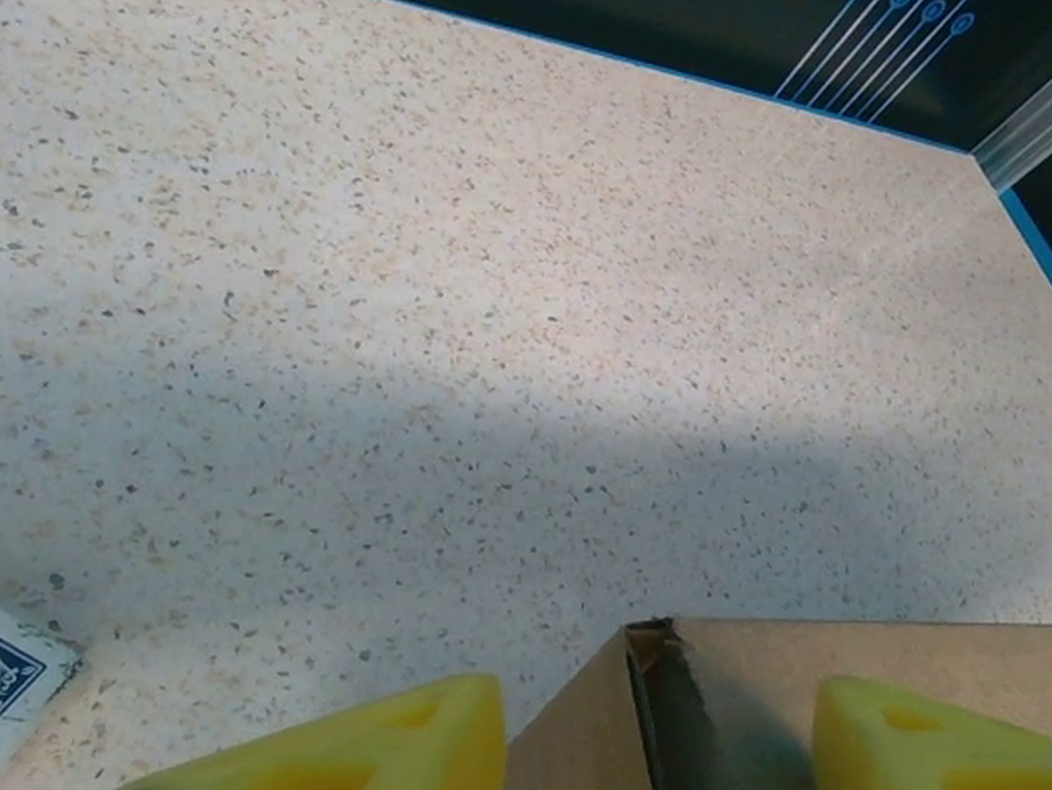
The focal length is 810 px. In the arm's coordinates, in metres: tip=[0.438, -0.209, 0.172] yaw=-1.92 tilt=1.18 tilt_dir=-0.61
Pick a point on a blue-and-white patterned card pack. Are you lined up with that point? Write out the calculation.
Blue-and-white patterned card pack: at (29, 665)
Spot straight below the gripper: (650, 719)
Offset right in the picture ≈ -0.076 m
Offset up in the picture ≈ 0.031 m
Picture right, in the arm's axes = (cos(yaw), sin(yaw)) = (cos(-1.92), sin(-1.92)) = (-0.342, -0.940)
Picture up, in the arm's axes = (-sin(yaw), cos(yaw)) = (0.940, -0.342)
Move = offset right · picture right + offset up · picture up = -0.076 · (-0.342, -0.940) + 0.031 · (0.940, -0.342) = (0.055, 0.061) m
Goal = tip + move = (0.438, -0.209) + (0.055, 0.061) = (0.493, -0.148) m
Distance to move = √(0.055² + 0.061²) = 0.082 m
Lined up (within 0.02 m)? 0.082 ≥ 0.02, so no
